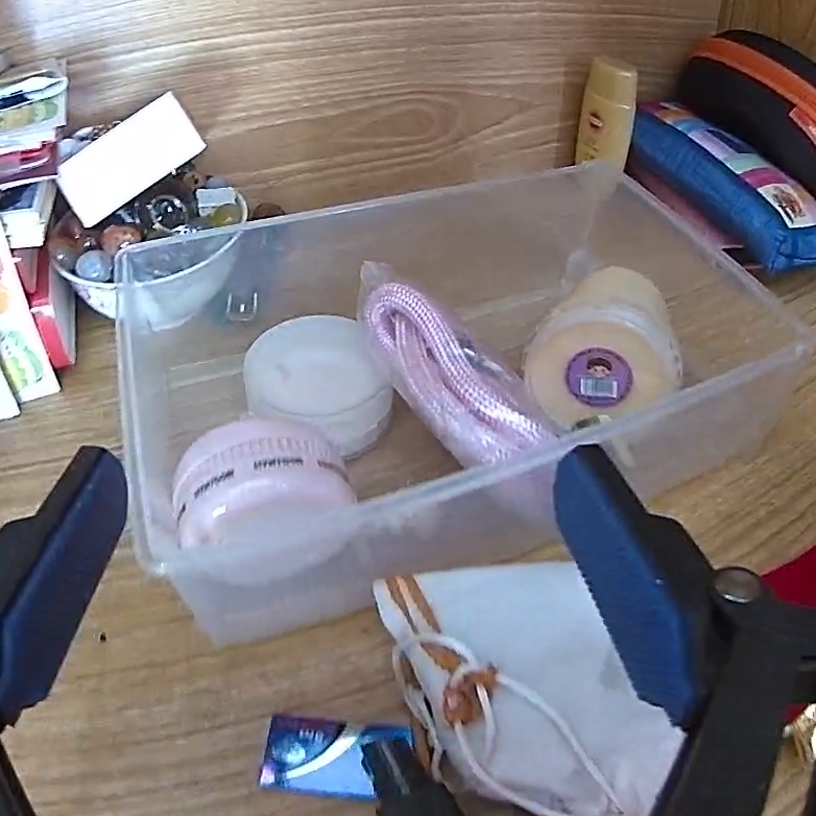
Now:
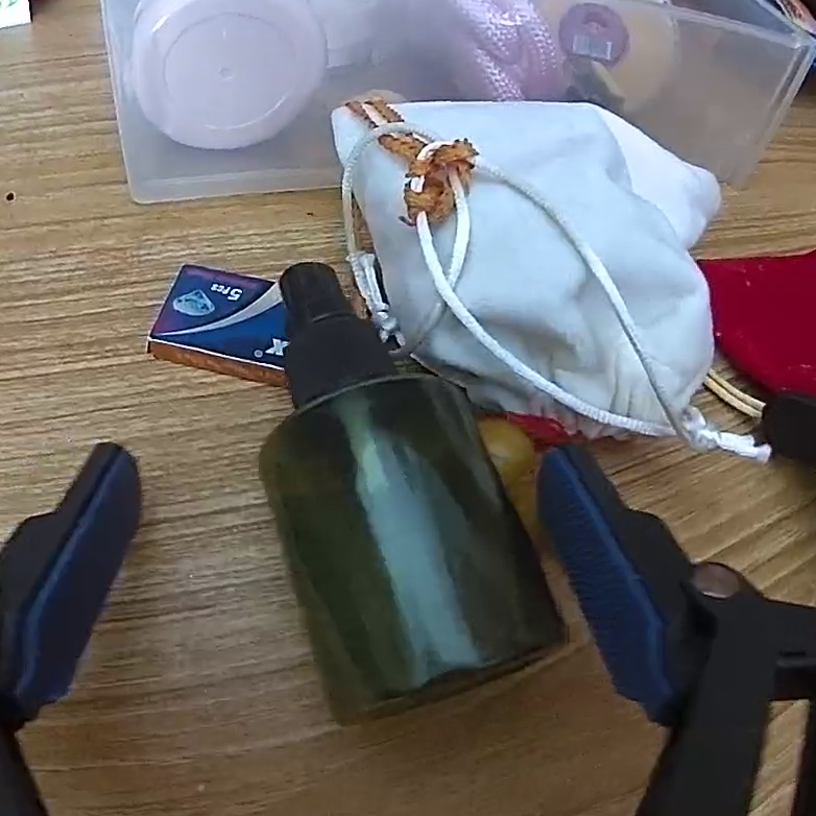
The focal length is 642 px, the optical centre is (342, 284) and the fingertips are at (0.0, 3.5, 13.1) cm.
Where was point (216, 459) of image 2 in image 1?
out of view
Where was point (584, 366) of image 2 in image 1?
[587, 805]
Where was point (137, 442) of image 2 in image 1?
out of view
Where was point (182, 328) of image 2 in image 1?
[284, 772]
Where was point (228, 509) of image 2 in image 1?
out of view
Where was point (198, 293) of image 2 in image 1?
[290, 740]
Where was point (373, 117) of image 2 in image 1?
[409, 606]
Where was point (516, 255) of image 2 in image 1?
[529, 746]
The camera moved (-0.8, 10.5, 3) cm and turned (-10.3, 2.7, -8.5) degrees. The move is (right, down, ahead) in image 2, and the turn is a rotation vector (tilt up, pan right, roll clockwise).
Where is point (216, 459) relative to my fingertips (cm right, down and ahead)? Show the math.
Match in image 1: out of view, so can't triangulate
Depth by eye ≈ 13.4 cm
Right of the camera ≈ -2.7 cm
Down from the camera ≈ 3.8 cm
Offset = (right, down, depth) - fingertips = (-2.7, 3.8, 13.4) - (0.0, 3.5, 13.1) = (-2.7, 0.3, 0.3) cm
Between the fingers? maybe
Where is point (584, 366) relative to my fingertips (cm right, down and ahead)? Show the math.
Match in image 1: (587, 805)
Lens distortion: too large to triangulate
Depth by eye ≈ 11.5 cm
Right of the camera ≈ 4.6 cm
Down from the camera ≈ 1.6 cm
Offset = (right, down, depth) - fingertips = (4.6, 1.6, 11.5) - (0.0, 3.5, 13.1) = (4.6, -1.9, -1.6) cm
Between the fingers? no
